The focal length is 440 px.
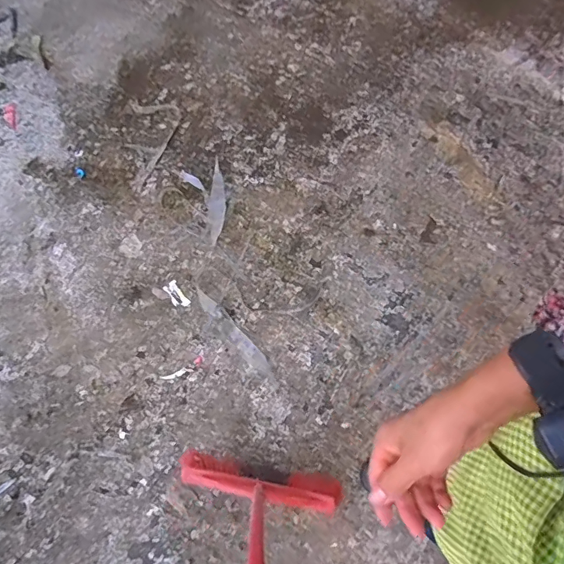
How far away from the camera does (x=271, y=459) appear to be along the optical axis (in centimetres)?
120.2

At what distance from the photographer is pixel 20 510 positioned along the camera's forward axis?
1184mm

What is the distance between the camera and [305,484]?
1.056m

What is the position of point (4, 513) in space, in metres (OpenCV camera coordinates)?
(-0.746, 0.622, 1.184)

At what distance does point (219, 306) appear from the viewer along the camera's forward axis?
1341 mm

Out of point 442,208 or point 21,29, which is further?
point 21,29

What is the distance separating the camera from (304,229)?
1.424 meters

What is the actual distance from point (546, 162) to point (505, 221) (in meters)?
0.275

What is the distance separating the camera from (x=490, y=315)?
4.258ft

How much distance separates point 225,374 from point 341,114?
996mm

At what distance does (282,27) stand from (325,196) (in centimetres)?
79.7

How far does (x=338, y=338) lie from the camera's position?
129.8 centimetres

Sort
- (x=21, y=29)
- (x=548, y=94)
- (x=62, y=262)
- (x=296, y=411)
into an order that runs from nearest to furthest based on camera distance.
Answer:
(x=296, y=411) → (x=62, y=262) → (x=548, y=94) → (x=21, y=29)

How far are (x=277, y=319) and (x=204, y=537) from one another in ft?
2.007

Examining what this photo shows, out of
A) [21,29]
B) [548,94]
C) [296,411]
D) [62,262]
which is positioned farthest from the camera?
[21,29]

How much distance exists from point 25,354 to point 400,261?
1.177m

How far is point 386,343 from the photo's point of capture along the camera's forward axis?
50.75 inches

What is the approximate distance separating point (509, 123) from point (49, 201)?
1614 mm

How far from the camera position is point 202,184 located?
1.495m

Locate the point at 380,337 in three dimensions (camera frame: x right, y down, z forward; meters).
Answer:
(0.289, 0.164, 1.294)

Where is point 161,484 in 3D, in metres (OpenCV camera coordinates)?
(-0.327, 0.551, 1.197)

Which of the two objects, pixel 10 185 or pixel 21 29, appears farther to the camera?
pixel 21 29

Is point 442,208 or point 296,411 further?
point 442,208
